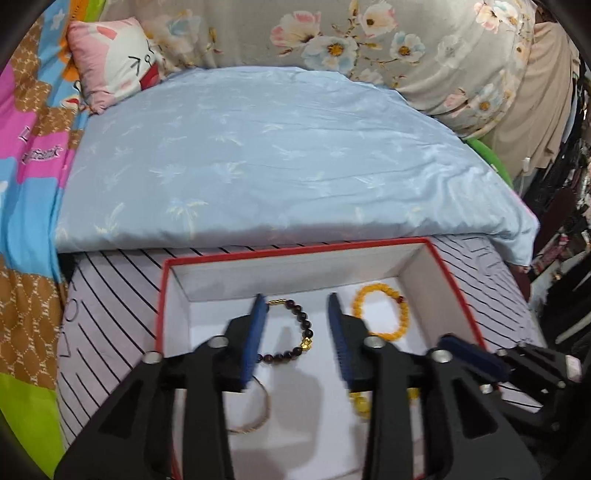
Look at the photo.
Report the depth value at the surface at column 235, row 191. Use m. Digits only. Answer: 0.234
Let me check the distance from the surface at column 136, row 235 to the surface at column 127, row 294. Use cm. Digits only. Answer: 5.9
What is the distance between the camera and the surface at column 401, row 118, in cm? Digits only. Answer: 63.2
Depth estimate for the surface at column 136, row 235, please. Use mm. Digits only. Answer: 182
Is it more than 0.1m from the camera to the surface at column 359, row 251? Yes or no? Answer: yes
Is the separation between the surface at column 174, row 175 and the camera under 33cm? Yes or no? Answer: yes
